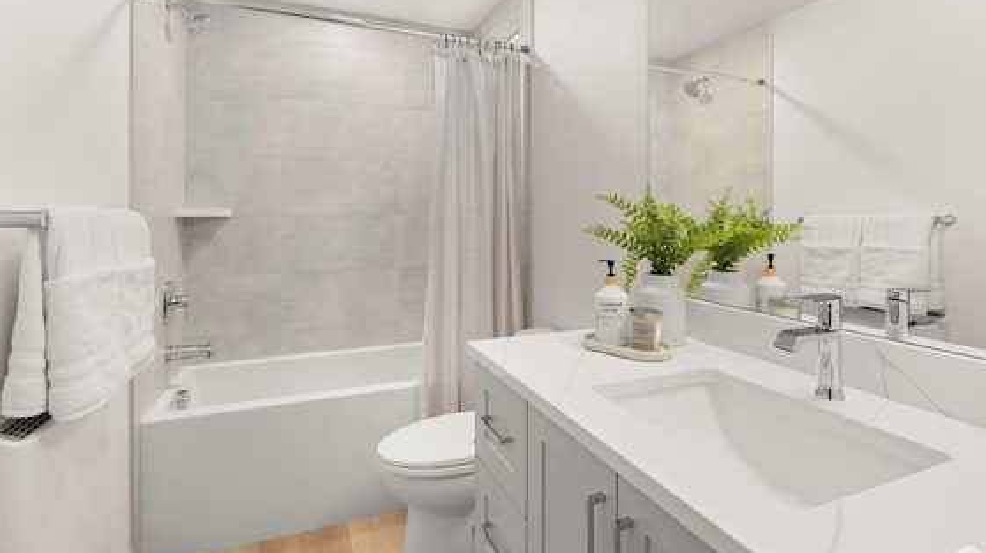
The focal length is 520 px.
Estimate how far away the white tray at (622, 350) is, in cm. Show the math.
Opposite edges: (582, 341), (671, 357)
True size ≈ 21.2 cm
Size in pixels = sqrt((671 - 582)^2 + (357 - 341)^2) = 90 px
Depth = focal length * true size / size in pixels = 520 * 21.2 / 90 = 122.5 cm
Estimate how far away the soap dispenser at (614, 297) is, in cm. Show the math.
Opposite edges: (611, 259), (611, 345)
True size ≈ 21.3 cm
Size in pixels = 345 - 259 = 86 px
Depth = focal length * true size / size in pixels = 520 * 21.3 / 86 = 128.8 cm
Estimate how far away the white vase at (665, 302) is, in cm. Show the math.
Opposite edges: (669, 274), (669, 347)
True size ≈ 18.2 cm
Size in pixels = 347 - 274 = 73 px
Depth = focal length * true size / size in pixels = 520 * 18.2 / 73 = 129.6 cm
